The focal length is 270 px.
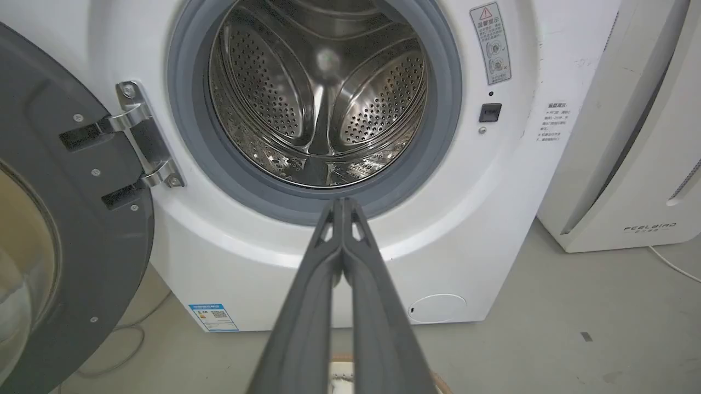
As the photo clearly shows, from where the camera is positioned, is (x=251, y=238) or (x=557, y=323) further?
(x=557, y=323)

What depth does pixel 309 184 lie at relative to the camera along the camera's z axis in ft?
1.58

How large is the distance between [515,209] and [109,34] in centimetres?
53.0

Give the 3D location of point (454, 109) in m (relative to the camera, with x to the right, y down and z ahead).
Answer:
(0.126, -0.096, 0.310)

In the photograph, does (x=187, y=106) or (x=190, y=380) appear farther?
(x=190, y=380)

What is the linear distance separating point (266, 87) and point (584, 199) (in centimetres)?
76.2

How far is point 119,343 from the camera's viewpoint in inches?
24.18

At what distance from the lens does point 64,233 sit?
27.5 centimetres

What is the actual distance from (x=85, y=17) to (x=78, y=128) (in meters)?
0.11

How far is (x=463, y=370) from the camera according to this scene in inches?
20.36

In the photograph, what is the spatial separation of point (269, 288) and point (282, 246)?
0.318 ft

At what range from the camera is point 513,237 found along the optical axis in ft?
1.34

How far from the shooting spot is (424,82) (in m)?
0.33

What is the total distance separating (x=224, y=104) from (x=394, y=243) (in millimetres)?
340

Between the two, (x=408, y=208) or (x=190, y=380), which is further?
(x=190, y=380)

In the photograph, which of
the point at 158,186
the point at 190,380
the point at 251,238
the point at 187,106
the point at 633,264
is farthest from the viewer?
the point at 633,264

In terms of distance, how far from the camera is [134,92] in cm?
29.5

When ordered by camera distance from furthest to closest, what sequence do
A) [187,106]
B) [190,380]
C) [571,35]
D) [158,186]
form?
[190,380] > [158,186] > [187,106] > [571,35]

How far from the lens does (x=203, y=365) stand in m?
0.56

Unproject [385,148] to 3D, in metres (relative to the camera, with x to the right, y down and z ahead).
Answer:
(0.062, -0.069, 0.428)

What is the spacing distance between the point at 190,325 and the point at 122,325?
182 millimetres

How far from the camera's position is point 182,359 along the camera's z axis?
57.3 cm

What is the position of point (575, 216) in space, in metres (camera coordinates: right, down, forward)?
(0.591, 0.064, 0.669)
